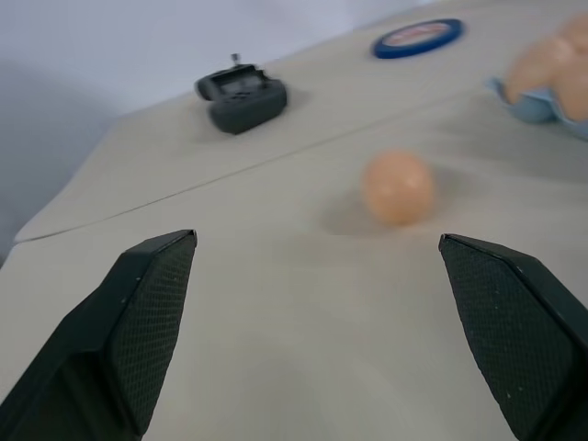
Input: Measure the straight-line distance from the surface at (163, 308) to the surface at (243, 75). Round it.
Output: approximately 47cm
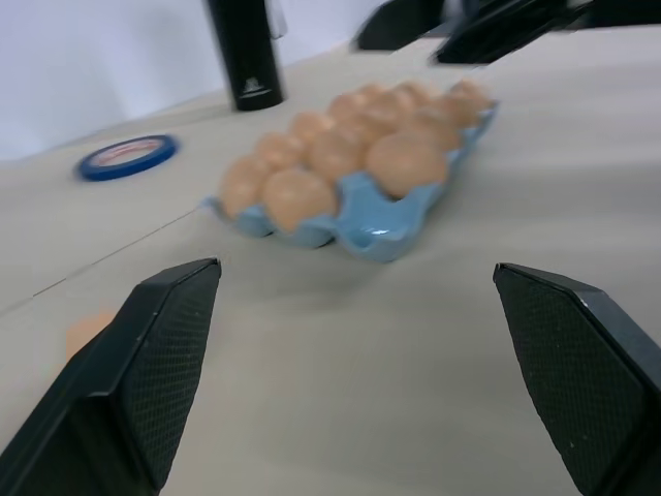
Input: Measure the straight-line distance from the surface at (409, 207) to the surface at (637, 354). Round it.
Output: approximately 16cm
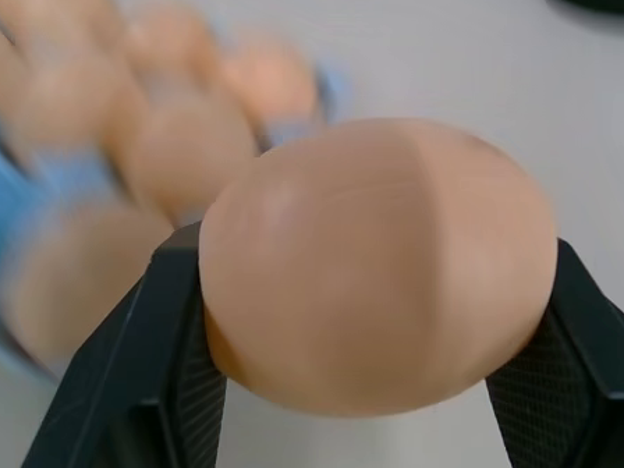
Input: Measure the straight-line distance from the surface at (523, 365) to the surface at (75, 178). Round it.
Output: approximately 14cm
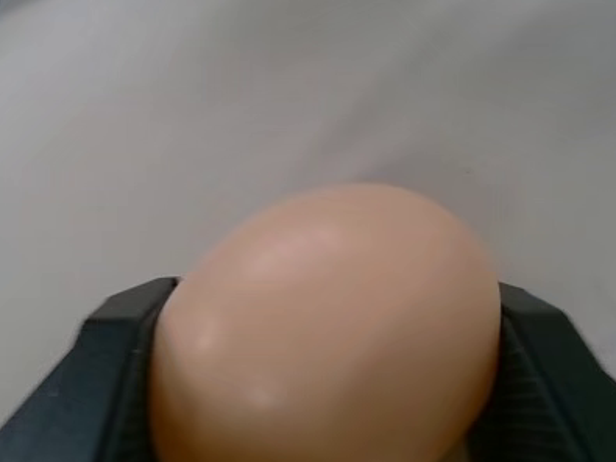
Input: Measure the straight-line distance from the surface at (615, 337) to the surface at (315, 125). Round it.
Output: approximately 7cm
